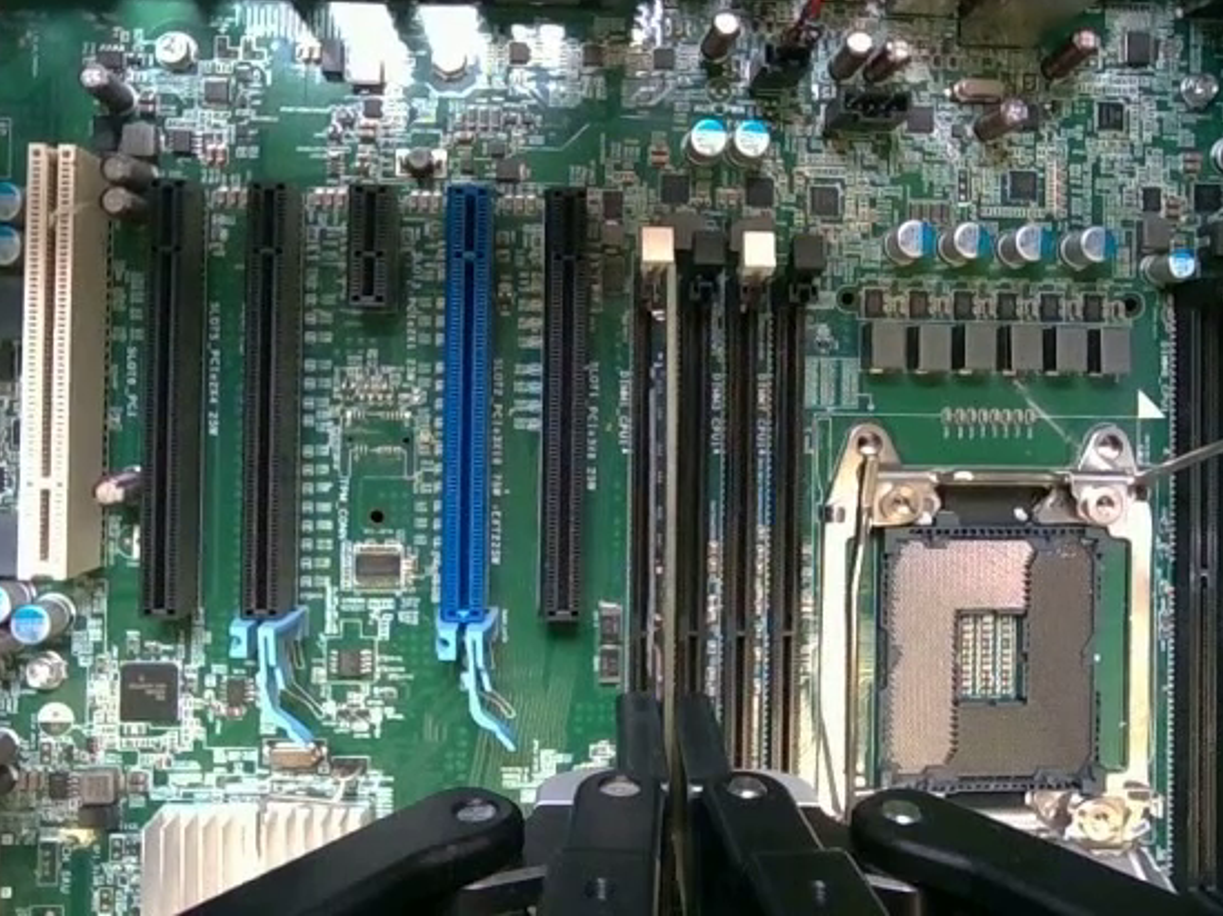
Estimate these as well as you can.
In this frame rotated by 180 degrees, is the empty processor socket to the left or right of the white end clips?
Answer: left
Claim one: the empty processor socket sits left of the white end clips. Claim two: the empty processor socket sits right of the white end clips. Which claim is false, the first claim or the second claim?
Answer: the first claim
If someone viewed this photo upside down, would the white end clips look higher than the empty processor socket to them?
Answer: no
